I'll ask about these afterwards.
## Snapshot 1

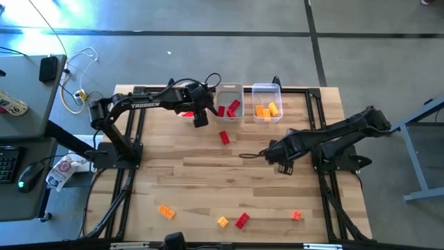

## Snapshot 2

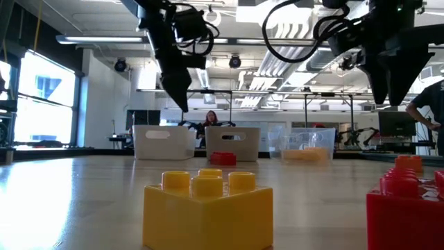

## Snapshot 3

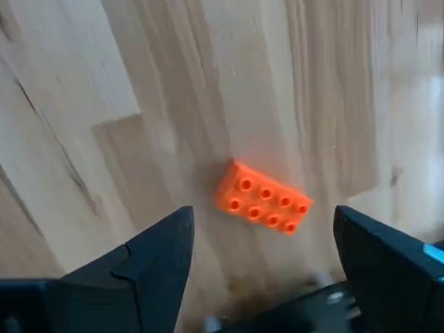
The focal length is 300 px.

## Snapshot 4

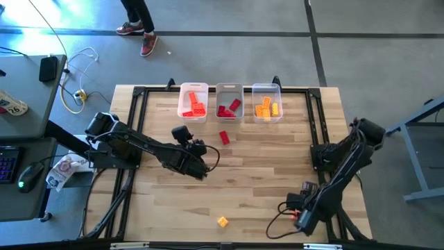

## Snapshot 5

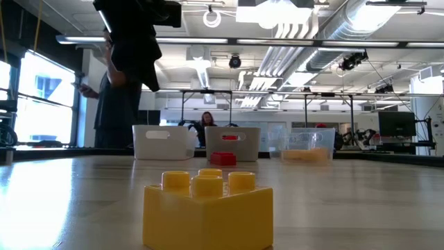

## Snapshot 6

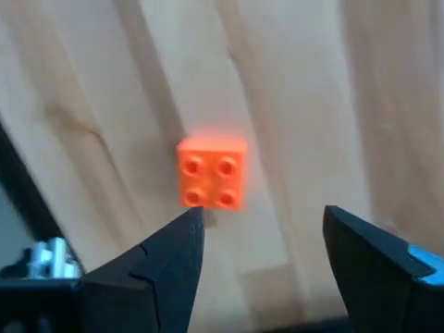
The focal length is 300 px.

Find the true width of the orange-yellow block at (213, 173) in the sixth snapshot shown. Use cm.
Roughly 3.4 cm.
